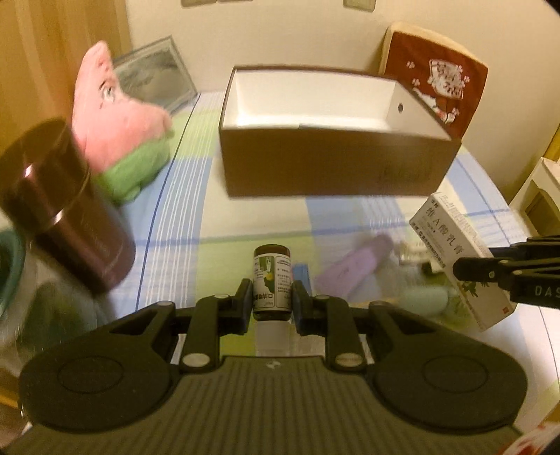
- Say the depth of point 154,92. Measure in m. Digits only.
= 0.465
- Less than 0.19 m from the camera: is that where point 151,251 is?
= No
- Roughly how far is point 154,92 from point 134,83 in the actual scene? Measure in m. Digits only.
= 0.056
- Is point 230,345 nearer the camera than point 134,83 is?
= Yes
